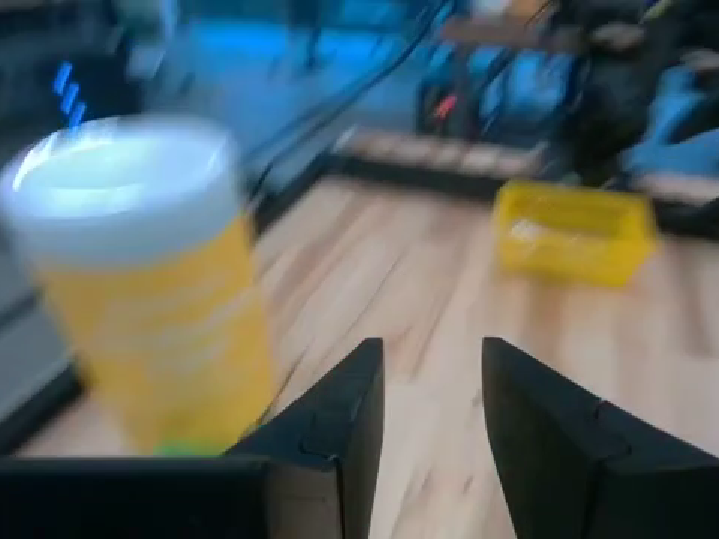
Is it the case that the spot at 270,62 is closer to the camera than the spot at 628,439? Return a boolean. false
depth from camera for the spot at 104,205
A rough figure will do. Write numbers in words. twenty-one centimetres
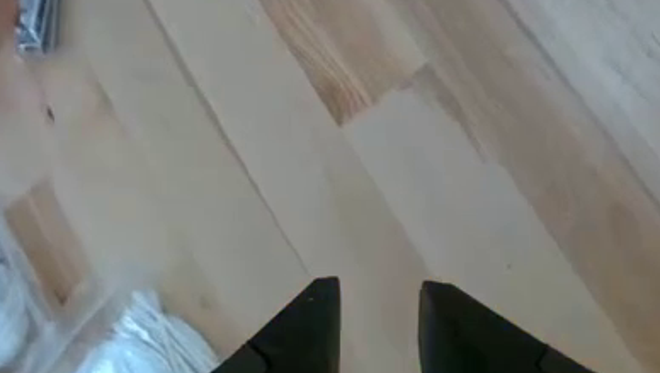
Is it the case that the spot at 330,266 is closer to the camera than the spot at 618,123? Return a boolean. false
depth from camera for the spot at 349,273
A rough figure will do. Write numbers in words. twenty-two centimetres
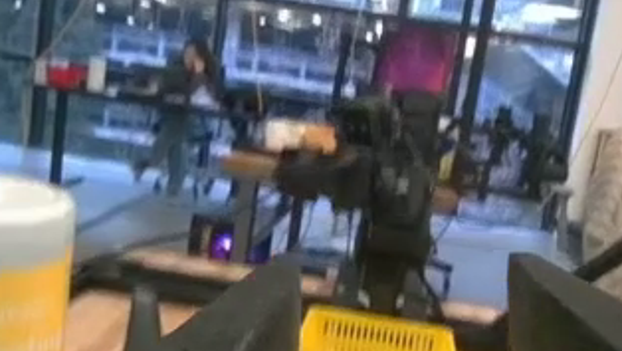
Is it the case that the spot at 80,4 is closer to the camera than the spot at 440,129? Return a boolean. false
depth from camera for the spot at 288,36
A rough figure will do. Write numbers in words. four hundred forty-eight centimetres
